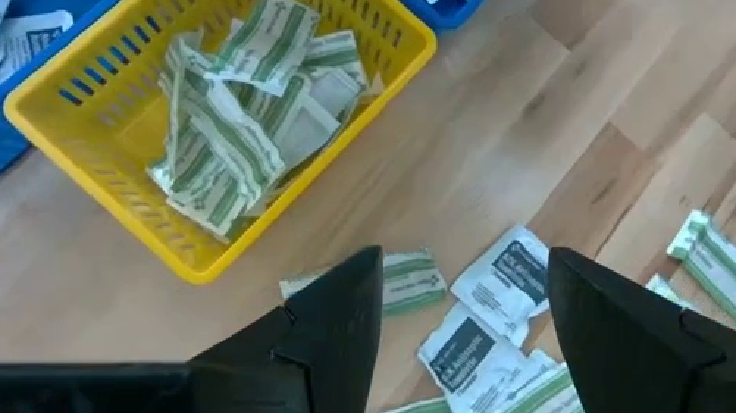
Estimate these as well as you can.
How far to the side of the end effector does the yellow bin seen at <229, 113> lie? In cm, please. No need to be exact. Say it as you would aloud. left: ten centimetres
Quick one: depth of the yellow bin seen at <229, 113>? In cm, please. No need to be exact. Say it as you would aloud. twenty-two centimetres
